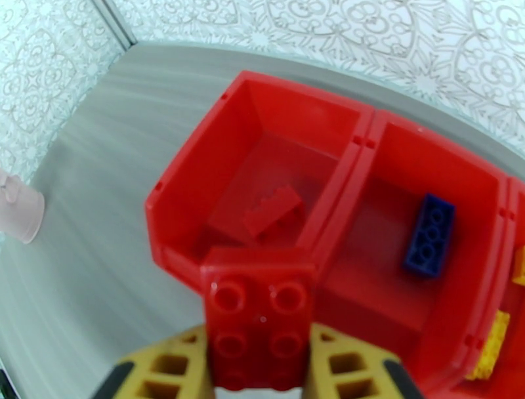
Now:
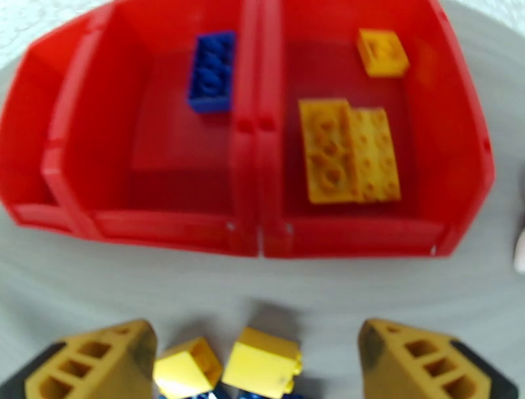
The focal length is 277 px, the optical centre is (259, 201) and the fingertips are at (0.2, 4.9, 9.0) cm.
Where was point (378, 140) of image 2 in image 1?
[497, 339]
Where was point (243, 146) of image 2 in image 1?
[464, 355]
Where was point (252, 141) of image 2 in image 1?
[468, 352]
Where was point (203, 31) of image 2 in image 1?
[434, 192]
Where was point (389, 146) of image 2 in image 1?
[499, 345]
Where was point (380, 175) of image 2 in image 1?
[486, 363]
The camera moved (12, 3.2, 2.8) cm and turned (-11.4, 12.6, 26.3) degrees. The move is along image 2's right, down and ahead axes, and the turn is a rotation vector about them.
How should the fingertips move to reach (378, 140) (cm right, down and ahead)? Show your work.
Same point in image 1: (497, 339)
Lens distortion: too large to triangulate
Estimated depth ≈ 16.7 cm
Right of the camera ≈ 7.9 cm
Down from the camera ≈ -4.0 cm
Offset = (right, down, depth) − fingertips = (7.9, -4.0, 16.7) − (0.2, 4.9, 9.0) = (7.7, -8.9, 7.7) cm
If I closed now, would that point be between the fingertips? no
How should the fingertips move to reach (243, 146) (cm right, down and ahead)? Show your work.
Same point in image 1: (464, 355)
Lens distortion: too large to triangulate
Estimated depth ≈ 11.0 cm
Right of the camera = (x − centre x) × depth / focal length = (243 − 259) × 11.0 / 277 = -0.6 cm
Down from the camera = (y − centre y) × depth / focal length = (146 − 201) × 11.0 / 277 = -2.2 cm
Offset = (right, down, depth) − fingertips = (-0.6, -2.2, 11.0) − (0.2, 4.9, 9.0) = (-0.8, -7.1, 2.0) cm
If I closed now, would that point be between the fingertips? no
